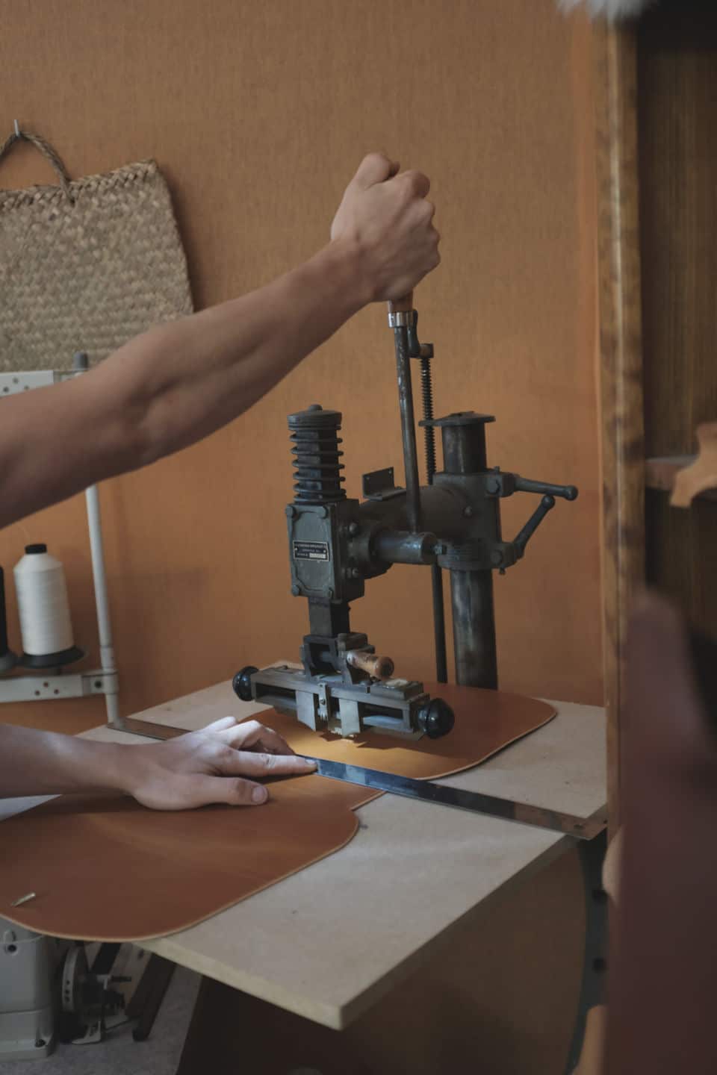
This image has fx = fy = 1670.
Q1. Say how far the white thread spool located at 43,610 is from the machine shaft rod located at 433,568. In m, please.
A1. 0.646 m

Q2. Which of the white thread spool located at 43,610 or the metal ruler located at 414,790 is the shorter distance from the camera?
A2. the metal ruler

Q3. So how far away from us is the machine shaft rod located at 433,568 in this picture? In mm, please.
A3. 1690 mm

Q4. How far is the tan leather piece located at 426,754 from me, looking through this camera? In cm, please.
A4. 151.7 cm

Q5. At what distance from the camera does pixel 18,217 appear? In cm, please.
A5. 216.2 cm

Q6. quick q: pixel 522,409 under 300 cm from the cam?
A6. yes

